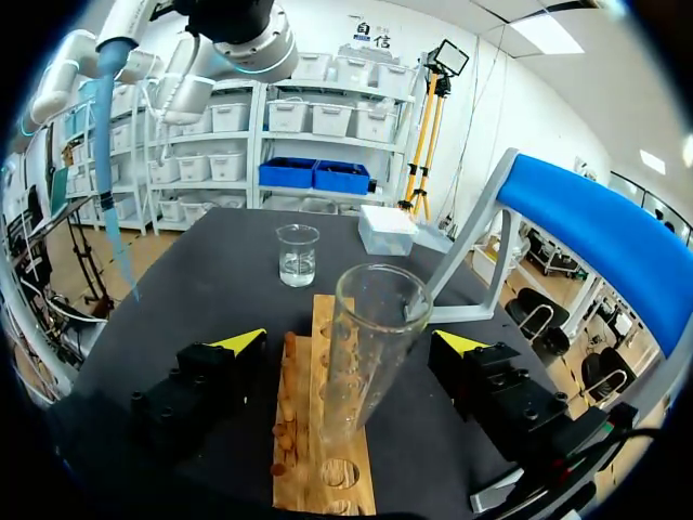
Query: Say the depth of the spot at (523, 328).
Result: From where the picture was taken, the spot at (523, 328) is about 2.7ft away.
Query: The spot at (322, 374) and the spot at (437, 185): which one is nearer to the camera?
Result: Between the spot at (437, 185) and the spot at (322, 374), the nearer to the camera turns out to be the spot at (322, 374).
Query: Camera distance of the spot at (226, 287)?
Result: In this image, the depth of the spot at (226, 287) is roughly 1.1ft.
